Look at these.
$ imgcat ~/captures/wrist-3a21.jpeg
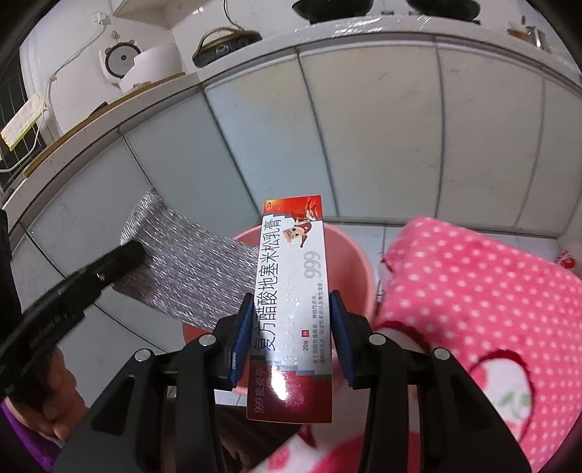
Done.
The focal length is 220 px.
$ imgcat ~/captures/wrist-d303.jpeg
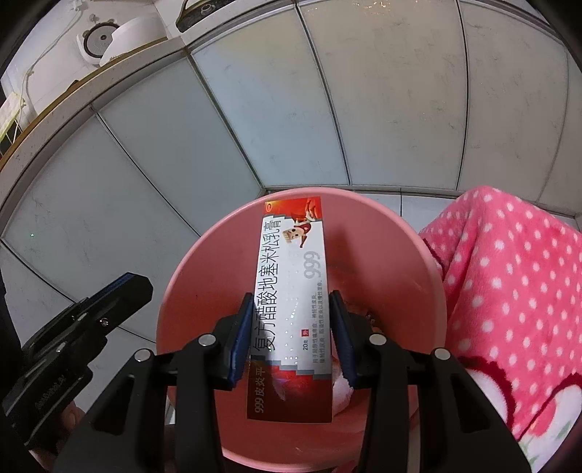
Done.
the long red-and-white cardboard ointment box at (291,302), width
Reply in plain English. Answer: My estimate is 0.035 m.
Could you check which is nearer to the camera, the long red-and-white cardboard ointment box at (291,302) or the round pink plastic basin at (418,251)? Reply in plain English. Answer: The nearer one is the long red-and-white cardboard ointment box.
